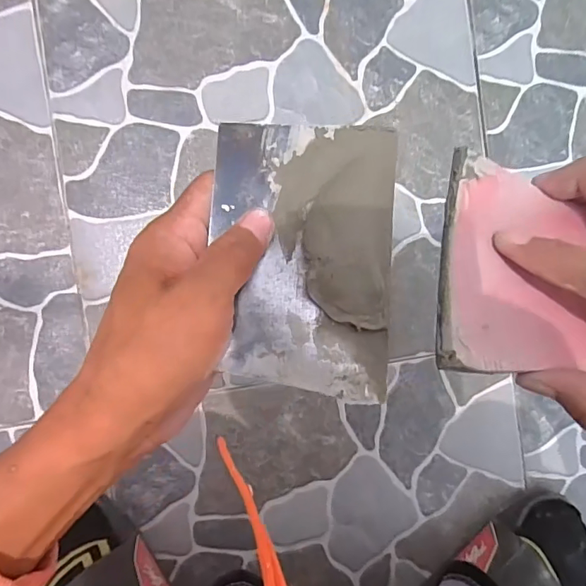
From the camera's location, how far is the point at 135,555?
16.59 inches

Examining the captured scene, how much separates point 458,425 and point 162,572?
12.32 inches

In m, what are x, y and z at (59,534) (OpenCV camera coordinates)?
(-0.101, 0.105, 0.210)

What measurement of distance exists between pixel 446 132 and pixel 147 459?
1.374 feet

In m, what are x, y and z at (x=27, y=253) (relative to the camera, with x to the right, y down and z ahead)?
(-0.235, -0.035, 0.429)

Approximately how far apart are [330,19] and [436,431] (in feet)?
1.341

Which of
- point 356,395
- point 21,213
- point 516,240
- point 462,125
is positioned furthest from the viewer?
point 462,125

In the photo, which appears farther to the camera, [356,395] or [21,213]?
[21,213]

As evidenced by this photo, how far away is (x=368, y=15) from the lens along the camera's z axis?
458 millimetres

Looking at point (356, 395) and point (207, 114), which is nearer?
point (356, 395)

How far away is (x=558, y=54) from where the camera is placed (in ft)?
1.550

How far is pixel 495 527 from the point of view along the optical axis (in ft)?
1.553

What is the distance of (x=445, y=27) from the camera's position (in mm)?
466

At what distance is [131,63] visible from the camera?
434mm

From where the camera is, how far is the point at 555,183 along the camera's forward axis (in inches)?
8.52

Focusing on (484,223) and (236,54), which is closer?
(484,223)

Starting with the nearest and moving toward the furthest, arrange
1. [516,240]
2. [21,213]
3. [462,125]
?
[516,240] → [21,213] → [462,125]

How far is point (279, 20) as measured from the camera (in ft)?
1.468

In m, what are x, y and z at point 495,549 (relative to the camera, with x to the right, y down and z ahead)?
(0.191, 0.241, 0.455)

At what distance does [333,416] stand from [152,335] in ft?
1.012

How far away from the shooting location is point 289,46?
44.9 centimetres

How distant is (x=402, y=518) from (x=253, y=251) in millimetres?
369

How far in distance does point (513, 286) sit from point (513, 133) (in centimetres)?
32.3
